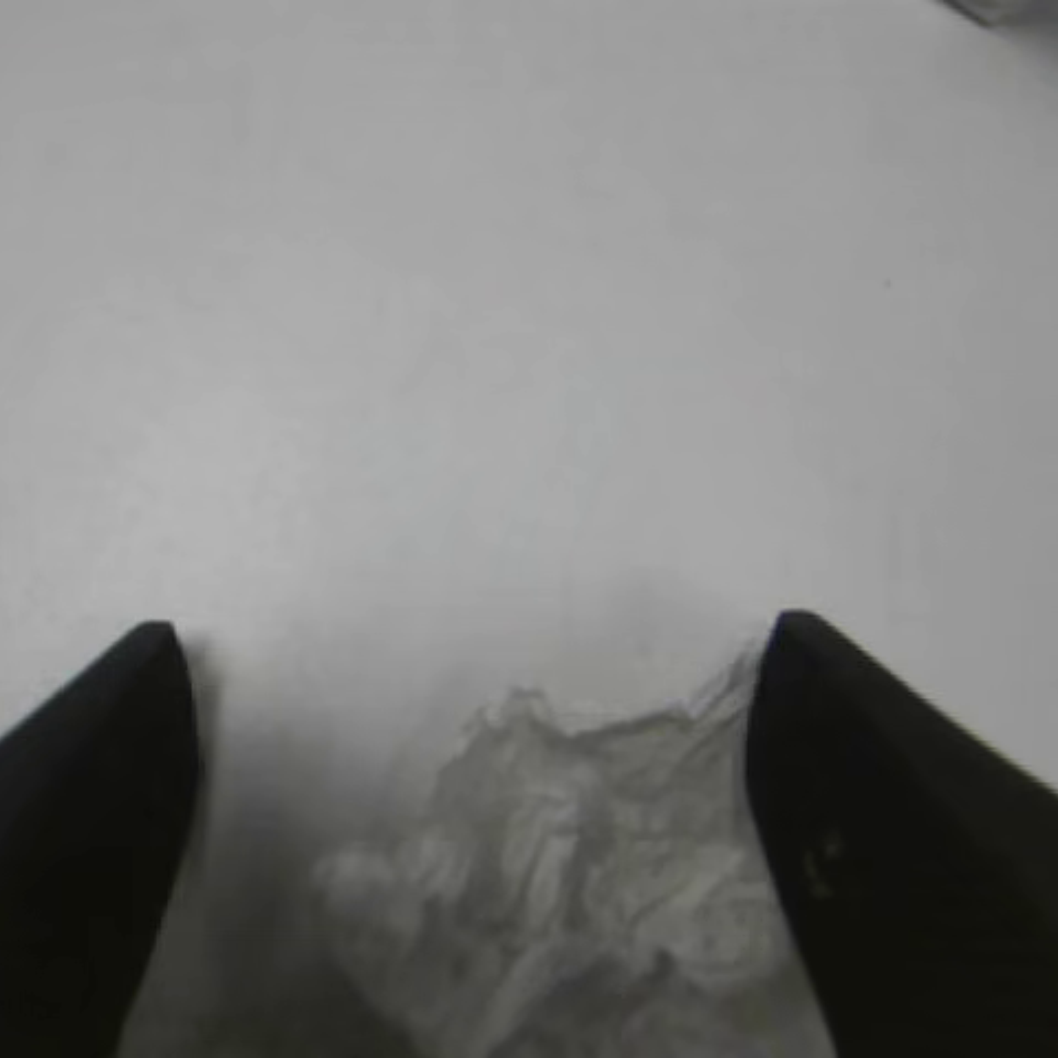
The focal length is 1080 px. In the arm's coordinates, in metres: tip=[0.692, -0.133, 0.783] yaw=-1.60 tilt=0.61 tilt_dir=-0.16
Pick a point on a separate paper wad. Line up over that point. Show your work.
Separate paper wad: pixel (574, 871)
Where the gripper would land: (479, 715)
Error right in the image ≈ 0.008 m
Error up in the image ≈ -0.016 m
Image right, in the arm's axes = (cos(yaw), sin(yaw)) = (cos(-1.60), sin(-1.60)) = (-0.029, -1.000)
Image up, in the arm's axes = (-sin(yaw), cos(yaw)) = (1.000, -0.029)
Move = error right × image right + error up × image up = 0.008 × (-0.029, -1.000) + (-0.016) × (1.000, -0.029) = (-0.016, -0.008) m
Target = tip + move = (0.692, -0.133) + (-0.016, -0.008) = (0.676, -0.141) m
Length of the move = √((-0.016)² + (-0.008)²) = 0.018 m
Lined up before the move (within 0.02 m)? 0.018 < 0.02, so yes
